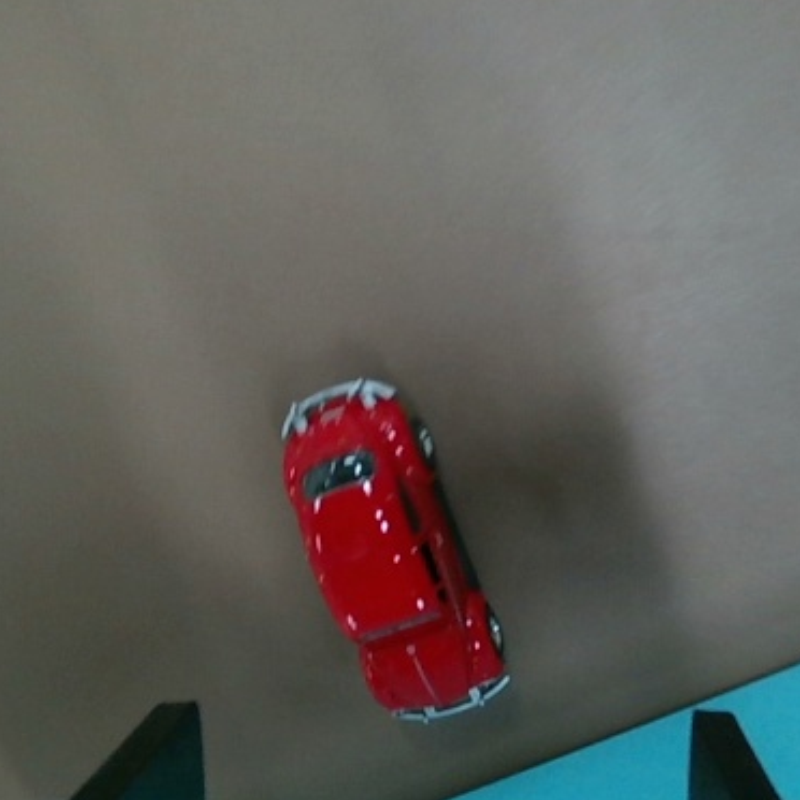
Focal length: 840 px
Find how much the toy located at [392, 575] is above or below the end effector axis, per the wrist camera. [cm] Digits only. Use signs: + is down.
-0.5
Which way must you shift to be aligned with the toy located at [392, 575]: left or right?
left
What's the along-axis gap between the gripper tips and the toy located at [392, 575]? [cm] Digits only.
8.9
